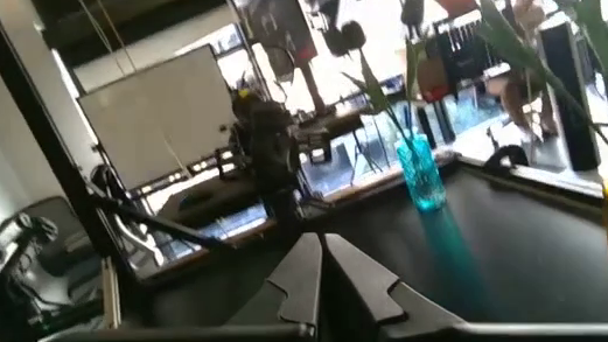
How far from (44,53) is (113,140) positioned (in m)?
1.087

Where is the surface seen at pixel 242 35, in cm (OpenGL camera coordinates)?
(-60.6, 132.0, -372.7)

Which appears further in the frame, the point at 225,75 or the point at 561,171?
the point at 225,75

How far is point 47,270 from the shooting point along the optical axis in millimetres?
3034

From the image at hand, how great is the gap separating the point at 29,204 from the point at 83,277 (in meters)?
1.487

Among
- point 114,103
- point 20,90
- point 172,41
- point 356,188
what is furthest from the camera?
point 172,41

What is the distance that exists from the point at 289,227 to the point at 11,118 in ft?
11.845

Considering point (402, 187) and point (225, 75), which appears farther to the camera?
point (225, 75)

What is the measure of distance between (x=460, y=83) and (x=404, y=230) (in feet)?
6.639

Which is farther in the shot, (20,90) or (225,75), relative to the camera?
(225,75)

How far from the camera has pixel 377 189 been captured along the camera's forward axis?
2.640 feet

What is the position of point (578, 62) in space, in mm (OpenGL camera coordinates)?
(1552, 613, -2200)

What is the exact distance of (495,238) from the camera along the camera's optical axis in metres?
0.484

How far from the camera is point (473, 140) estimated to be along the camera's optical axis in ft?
12.014

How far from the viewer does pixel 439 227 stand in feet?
1.880

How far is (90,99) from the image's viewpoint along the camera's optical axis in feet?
10.185

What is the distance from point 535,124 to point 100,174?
3487 millimetres

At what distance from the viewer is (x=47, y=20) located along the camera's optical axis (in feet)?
10.904

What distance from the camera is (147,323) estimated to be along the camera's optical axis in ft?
2.077

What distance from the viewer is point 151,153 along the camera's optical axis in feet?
10.465

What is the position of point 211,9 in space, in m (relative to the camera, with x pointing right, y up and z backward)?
(-0.886, 1.543, -3.653)

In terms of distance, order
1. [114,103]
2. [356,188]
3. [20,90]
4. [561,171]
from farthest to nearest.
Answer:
[114,103], [561,171], [356,188], [20,90]

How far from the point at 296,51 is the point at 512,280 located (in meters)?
1.057
